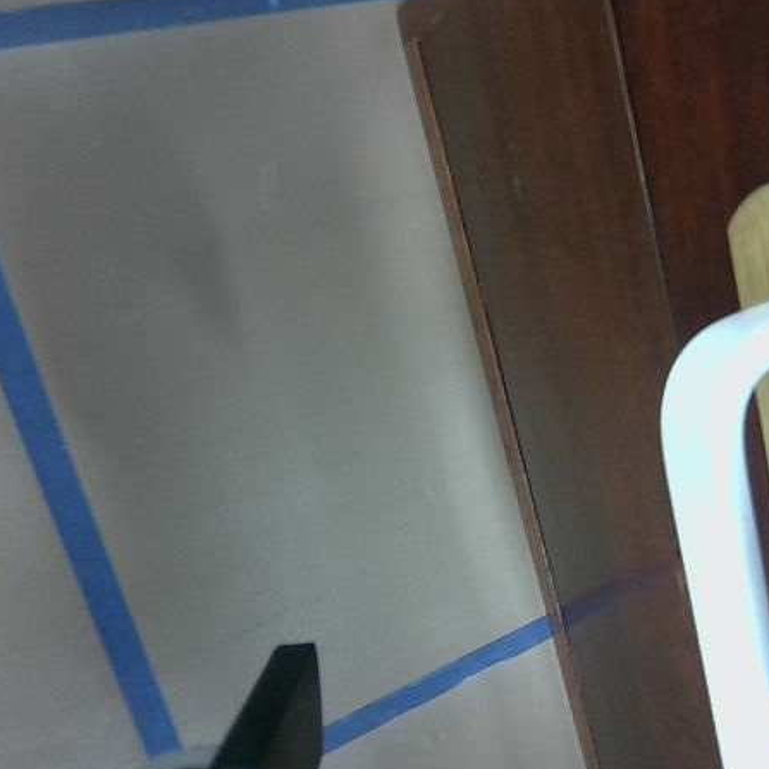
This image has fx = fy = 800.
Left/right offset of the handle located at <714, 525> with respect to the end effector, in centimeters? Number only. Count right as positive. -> 2.4
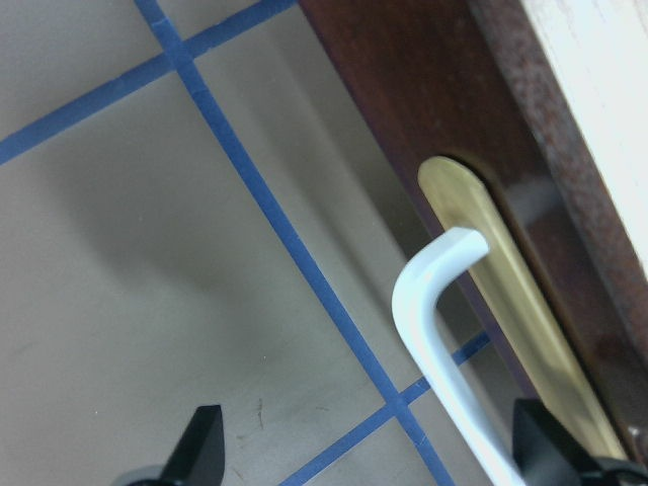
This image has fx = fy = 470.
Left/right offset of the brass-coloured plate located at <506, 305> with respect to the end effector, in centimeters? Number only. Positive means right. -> 4.8
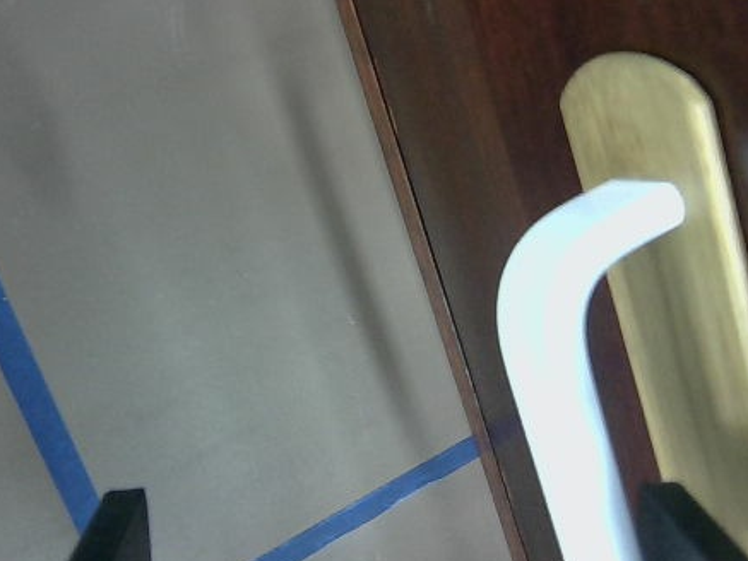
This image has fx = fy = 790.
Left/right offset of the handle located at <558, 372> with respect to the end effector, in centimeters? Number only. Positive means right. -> 2.9
